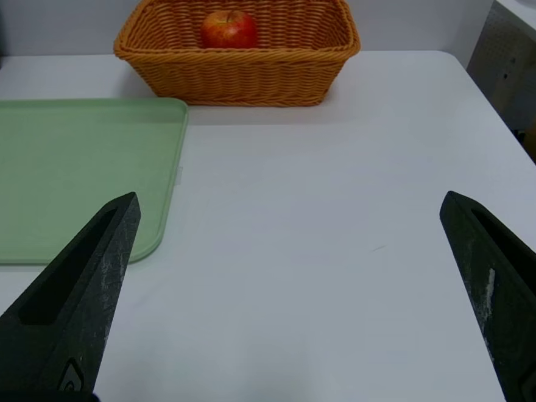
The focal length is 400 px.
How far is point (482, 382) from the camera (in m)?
0.279
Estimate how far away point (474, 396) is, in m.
0.273
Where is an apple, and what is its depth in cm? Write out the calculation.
Pixel: (228, 29)
Edges: (200, 29), (256, 29)
Apparent size = 256 − 200 = 56 px
Physical size ≈ 7.5 cm
Distance from the camera = focal length × physical size ÷ apparent size = 400 × 7.5 ÷ 56 = 53.6 cm
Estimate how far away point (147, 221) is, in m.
0.383
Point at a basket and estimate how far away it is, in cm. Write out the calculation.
Pixel: (274, 75)
Edges: (115, 53), (356, 53)
Apparent size = 356 − 115 = 241 px
Physical size ≈ 27.4 cm
Distance from the camera = focal length × physical size ÷ apparent size = 400 × 27.4 ÷ 241 = 45.5 cm
